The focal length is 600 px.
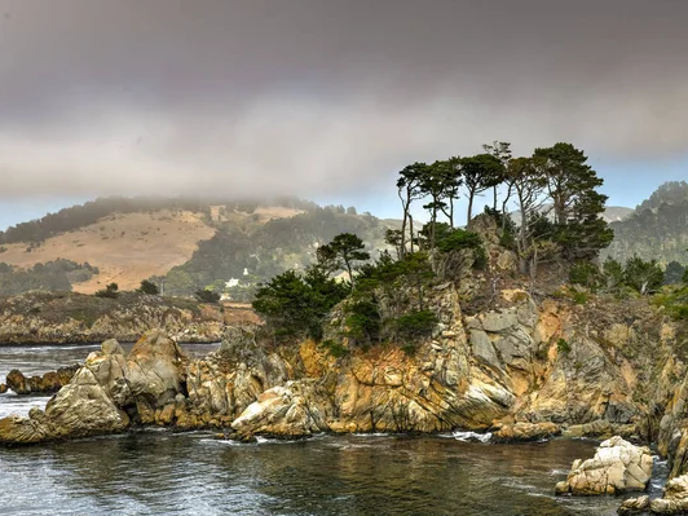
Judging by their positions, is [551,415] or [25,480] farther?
[551,415]

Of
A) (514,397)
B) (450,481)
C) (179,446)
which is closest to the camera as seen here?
(450,481)

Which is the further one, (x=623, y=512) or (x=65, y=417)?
(x=65, y=417)

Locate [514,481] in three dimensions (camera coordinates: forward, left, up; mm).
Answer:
(46647, -13222, -17415)

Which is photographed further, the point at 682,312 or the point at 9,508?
the point at 682,312

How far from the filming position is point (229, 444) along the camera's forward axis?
201 ft

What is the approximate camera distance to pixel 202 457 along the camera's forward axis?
5578 cm

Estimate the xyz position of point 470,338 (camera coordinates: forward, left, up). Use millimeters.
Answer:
(75969, -15966, -10184)

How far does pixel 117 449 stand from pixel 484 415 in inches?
1576

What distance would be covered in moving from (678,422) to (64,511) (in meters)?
50.1

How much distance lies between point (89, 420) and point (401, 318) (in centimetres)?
3775

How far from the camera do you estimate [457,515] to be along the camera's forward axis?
39.4 meters

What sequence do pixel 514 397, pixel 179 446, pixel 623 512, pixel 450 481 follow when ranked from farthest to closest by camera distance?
pixel 514 397 > pixel 179 446 > pixel 450 481 > pixel 623 512

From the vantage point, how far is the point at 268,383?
76.7m

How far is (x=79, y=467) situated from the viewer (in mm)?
51849

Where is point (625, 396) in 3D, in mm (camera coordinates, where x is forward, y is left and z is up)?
(70504, -33040, -16283)

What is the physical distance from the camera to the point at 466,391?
231 ft

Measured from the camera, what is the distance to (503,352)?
248 ft

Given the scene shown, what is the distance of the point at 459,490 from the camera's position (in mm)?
44762

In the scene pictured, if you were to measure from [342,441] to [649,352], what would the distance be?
40275 mm

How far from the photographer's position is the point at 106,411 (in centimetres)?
6662

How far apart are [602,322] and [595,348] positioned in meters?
5.53

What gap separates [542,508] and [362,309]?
42.1 metres
